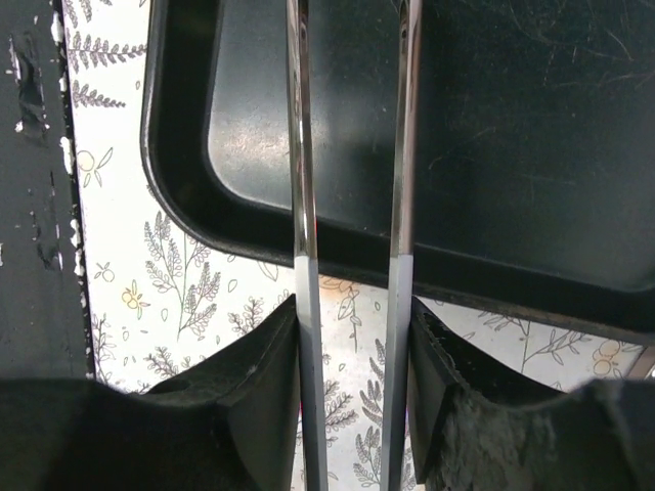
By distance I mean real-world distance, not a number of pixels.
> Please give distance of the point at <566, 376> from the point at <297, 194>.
16.5 cm
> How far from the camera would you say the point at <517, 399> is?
6.3 cm
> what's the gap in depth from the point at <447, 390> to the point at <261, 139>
11.3 cm
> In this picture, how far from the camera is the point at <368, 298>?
20.1 cm
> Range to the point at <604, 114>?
16.8 cm
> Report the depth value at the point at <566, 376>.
20.2 cm
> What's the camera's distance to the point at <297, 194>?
12.3 cm
